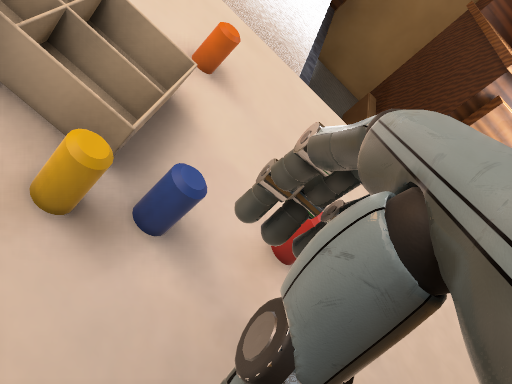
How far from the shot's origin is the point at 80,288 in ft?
0.944

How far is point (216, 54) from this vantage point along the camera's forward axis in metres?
0.528

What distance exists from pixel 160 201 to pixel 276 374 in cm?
22.9

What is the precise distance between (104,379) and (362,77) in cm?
329.5

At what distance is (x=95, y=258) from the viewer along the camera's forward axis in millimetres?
307

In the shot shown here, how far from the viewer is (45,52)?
0.316 m

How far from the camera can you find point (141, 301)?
312 mm

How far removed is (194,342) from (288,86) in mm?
453

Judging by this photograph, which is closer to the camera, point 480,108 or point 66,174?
point 66,174

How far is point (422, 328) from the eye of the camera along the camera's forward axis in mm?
550

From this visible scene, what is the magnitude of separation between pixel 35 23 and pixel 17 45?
0.104 feet

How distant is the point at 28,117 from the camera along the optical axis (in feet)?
1.099

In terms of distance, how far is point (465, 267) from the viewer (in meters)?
0.080

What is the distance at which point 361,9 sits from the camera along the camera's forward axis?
10.185 feet

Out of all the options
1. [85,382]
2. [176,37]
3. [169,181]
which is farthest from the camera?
[176,37]

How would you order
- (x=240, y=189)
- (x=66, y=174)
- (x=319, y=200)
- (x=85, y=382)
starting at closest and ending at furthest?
(x=319, y=200) → (x=85, y=382) → (x=66, y=174) → (x=240, y=189)

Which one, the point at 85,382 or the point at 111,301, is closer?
the point at 85,382

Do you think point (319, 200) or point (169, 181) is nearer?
point (319, 200)

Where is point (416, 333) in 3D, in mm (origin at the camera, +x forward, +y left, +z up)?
(534, -176, -155)

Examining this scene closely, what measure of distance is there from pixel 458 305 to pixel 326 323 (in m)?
0.034

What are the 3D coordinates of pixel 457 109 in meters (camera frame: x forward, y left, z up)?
(1.990, -0.823, 0.337)

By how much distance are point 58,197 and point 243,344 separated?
8.07 inches

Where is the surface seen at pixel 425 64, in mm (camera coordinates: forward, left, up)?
(2654, -923, 694)
